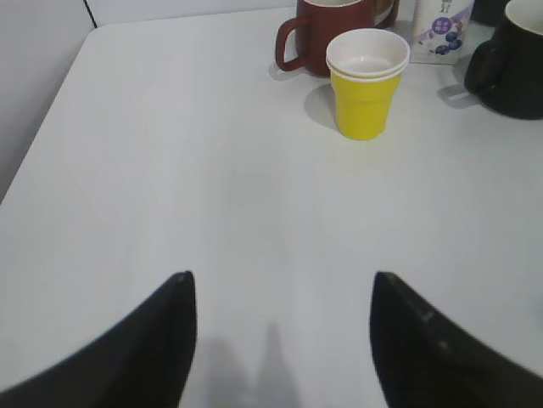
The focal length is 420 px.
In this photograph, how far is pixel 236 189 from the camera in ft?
1.233

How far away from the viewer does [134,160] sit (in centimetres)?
41.4

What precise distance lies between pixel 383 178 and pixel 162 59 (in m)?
0.332

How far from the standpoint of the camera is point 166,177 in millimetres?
395

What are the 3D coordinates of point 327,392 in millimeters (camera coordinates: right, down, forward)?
(35, 124, 258)

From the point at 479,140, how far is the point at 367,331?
0.219 metres

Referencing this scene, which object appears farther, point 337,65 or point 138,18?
point 138,18

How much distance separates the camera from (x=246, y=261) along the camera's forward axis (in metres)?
0.324

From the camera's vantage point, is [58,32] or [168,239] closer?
[168,239]

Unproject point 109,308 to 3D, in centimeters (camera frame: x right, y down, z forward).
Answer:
(-11.9, 8.7, 30.9)

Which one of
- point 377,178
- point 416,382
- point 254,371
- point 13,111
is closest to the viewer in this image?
point 416,382

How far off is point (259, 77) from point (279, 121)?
0.086 metres

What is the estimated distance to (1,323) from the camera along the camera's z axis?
309mm

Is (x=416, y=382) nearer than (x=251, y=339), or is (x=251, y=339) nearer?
(x=416, y=382)

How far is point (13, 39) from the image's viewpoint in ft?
1.624

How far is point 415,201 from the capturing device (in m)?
0.348

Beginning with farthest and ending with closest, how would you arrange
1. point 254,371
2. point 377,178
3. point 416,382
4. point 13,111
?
point 13,111 > point 377,178 > point 254,371 > point 416,382

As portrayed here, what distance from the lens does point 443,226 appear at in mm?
330

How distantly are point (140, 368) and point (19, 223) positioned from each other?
35.4 centimetres

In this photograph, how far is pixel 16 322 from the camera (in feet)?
1.013

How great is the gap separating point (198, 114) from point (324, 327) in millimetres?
270

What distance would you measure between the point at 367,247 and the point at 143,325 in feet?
0.847

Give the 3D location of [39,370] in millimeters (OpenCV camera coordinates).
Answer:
(-157, 122, 285)
